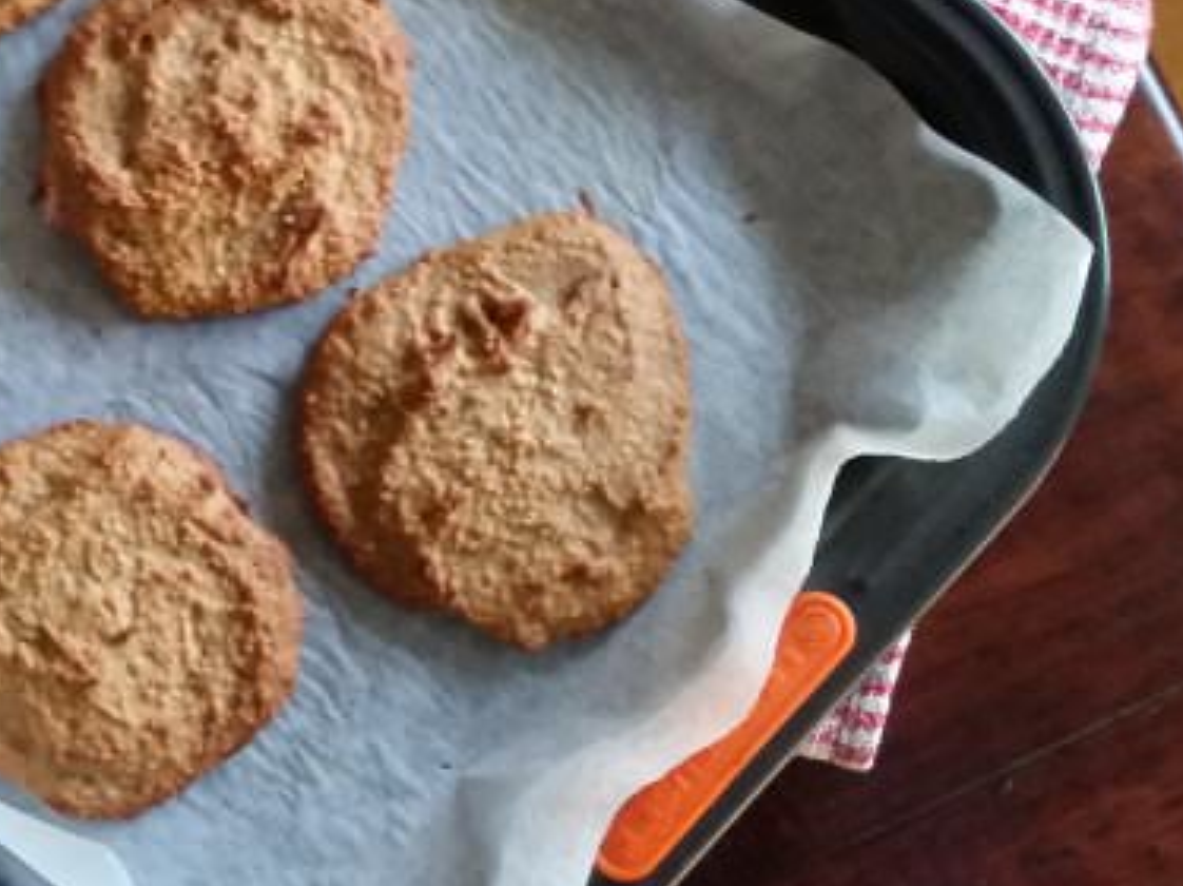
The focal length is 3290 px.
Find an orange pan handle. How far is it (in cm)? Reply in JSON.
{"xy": [732, 751], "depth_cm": 62.4}
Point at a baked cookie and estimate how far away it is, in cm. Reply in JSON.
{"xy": [507, 431], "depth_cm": 65.3}
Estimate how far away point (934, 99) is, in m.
0.645
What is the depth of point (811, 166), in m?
0.656
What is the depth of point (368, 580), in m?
0.651
